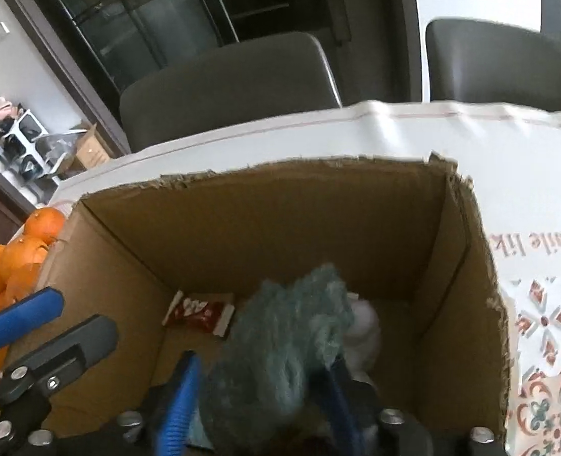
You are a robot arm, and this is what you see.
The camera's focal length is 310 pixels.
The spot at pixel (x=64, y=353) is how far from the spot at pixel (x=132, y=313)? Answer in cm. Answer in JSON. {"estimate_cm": 15.0}
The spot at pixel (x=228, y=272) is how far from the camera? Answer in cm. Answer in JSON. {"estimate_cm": 23.4}
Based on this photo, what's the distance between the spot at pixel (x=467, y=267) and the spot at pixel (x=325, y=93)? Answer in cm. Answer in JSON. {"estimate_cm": 39.0}
